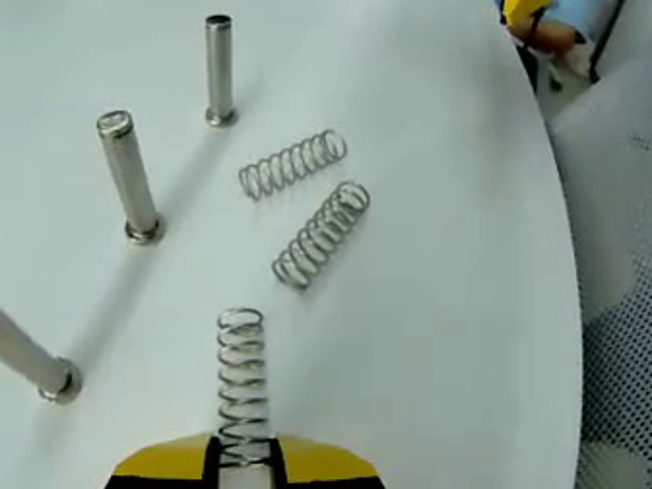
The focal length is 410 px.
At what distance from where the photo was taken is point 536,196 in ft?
0.699

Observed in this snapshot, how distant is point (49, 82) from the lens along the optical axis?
0.207m

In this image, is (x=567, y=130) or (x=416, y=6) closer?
(x=567, y=130)

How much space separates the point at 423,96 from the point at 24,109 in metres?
0.249

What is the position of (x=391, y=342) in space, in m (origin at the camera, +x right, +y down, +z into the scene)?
(0.025, 0.035, 0.147)

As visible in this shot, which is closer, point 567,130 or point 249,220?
point 249,220

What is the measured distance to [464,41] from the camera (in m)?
0.320

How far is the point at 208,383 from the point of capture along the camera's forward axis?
126 mm

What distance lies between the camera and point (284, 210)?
17.3 cm

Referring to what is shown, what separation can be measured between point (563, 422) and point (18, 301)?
0.228 metres

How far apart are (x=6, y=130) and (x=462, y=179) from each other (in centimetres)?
25.5

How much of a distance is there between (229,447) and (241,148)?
13.5 centimetres

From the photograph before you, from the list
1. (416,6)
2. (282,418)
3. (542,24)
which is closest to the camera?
(282,418)

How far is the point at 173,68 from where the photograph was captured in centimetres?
22.6

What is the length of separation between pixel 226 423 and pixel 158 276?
6.2 cm

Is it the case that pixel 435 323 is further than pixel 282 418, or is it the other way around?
pixel 435 323

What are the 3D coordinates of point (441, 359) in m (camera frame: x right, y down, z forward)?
(0.045, 0.042, 0.147)

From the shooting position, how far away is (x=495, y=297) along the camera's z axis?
6.61 inches

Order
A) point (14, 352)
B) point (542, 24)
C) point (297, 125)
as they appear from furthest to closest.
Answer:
point (542, 24) → point (297, 125) → point (14, 352)

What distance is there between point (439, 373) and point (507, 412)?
0.034 metres

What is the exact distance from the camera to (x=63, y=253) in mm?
142

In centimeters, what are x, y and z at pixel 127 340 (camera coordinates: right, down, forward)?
(-6.8, 3.4, 12.8)

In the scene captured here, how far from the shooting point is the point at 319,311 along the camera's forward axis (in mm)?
149
